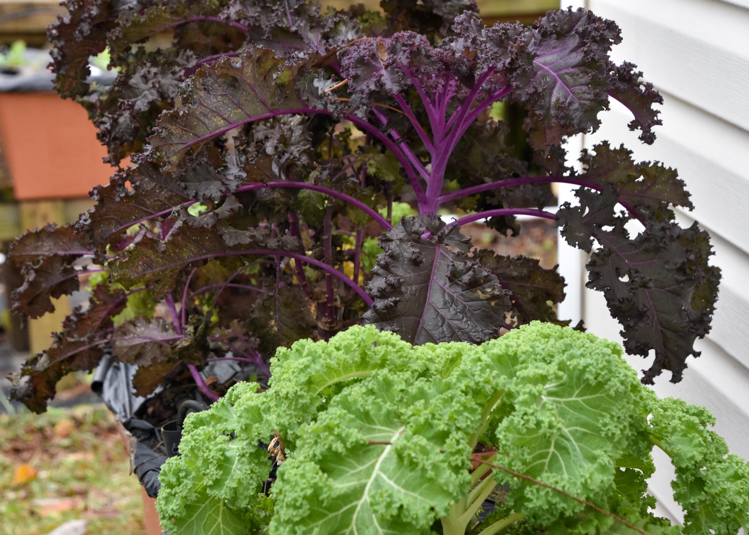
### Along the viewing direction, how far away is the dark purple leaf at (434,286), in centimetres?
approximately 126.5 centimetres

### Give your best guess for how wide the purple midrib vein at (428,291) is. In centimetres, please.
approximately 0.5 centimetres

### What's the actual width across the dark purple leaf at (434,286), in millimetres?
approximately 164 millimetres

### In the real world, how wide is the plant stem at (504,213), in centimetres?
approximately 0.9 centimetres

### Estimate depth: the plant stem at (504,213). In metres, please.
approximately 1.422 metres

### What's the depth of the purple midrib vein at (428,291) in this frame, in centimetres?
approximately 125.9 centimetres

